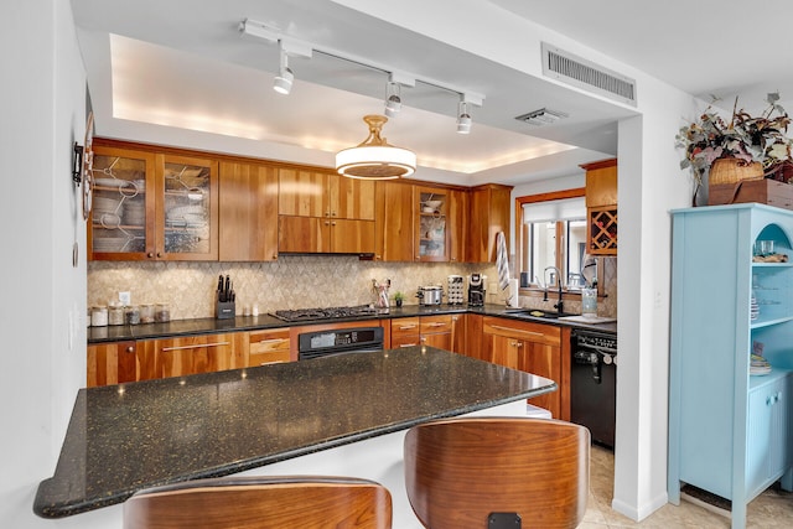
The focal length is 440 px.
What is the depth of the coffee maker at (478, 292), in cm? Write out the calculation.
Endpoints: (476, 272), (476, 306)
Physical size ≈ 37.9 cm
Size in pixels = 306 - 272 = 34 px
Distance = focal length × physical size / size in pixels = 440 × 37.9 / 34 = 490.5 cm
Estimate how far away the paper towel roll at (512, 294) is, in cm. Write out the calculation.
Endpoints: (512, 278), (511, 307)
Physical size ≈ 31.7 cm
Size in pixels = √((512 - 511)² + (307 - 278)²) = 29 px
Distance = focal length × physical size / size in pixels = 440 × 31.7 / 29 = 481.0 cm
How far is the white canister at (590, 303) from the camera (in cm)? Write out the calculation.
Endpoints: (588, 287), (589, 315)
Physical size ≈ 24.3 cm
Size in pixels = √((589 - 588)² + (315 - 287)²) = 28 px
Distance = focal length × physical size / size in pixels = 440 × 24.3 / 28 = 381.9 cm
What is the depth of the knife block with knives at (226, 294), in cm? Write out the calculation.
Endpoints: (225, 274), (225, 319)
Physical size ≈ 37.8 cm
Size in pixels = 319 - 274 = 45 px
Distance = focal length × physical size / size in pixels = 440 × 37.8 / 45 = 369.6 cm
